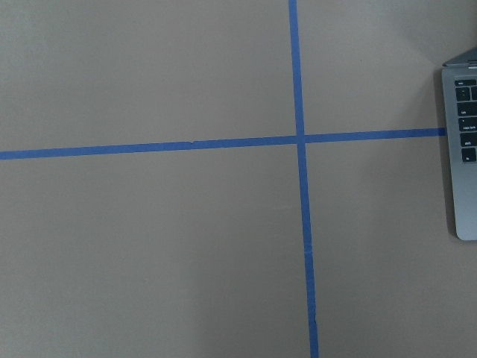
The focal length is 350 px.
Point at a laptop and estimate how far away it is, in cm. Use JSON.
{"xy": [459, 71], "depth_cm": 41.9}
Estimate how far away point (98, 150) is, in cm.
42.2
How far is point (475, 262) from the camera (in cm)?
41.7
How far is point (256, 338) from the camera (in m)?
0.412
